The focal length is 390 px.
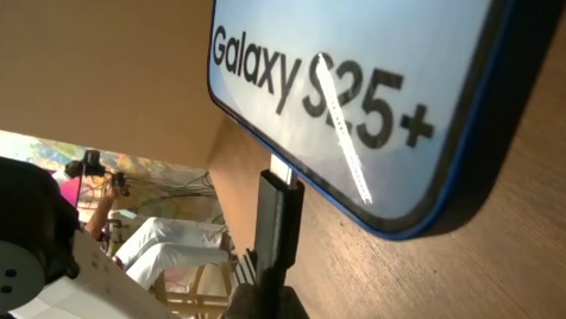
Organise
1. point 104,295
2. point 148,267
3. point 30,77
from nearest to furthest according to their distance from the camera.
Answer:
point 104,295
point 30,77
point 148,267

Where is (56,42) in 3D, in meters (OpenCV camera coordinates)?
(-0.413, -0.213, 0.688)

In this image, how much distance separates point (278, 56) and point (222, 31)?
25mm

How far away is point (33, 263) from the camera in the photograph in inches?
9.08

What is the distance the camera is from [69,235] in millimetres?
290

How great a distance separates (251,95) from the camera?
7.1 cm

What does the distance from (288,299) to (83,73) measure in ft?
2.537

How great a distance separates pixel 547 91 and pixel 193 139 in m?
0.712

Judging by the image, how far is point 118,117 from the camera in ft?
2.584

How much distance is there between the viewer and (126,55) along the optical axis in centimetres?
74.1

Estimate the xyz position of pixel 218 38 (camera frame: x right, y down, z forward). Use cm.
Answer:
(-1.4, -2.6, 8.4)

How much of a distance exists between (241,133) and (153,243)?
157.3cm

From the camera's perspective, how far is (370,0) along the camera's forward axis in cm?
4.5

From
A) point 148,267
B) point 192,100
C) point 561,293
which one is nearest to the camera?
point 561,293

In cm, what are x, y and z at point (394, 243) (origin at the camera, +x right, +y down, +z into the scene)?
(11.1, 8.4, 38.8)

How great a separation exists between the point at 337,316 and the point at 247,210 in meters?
0.294

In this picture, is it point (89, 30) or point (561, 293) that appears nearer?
point (561, 293)

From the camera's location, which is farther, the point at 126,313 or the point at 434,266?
the point at 434,266

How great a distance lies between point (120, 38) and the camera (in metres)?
0.725

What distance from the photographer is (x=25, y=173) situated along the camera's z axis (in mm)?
274

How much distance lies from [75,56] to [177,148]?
0.912 ft

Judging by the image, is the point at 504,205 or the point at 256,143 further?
the point at 256,143

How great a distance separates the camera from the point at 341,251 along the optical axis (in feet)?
1.486
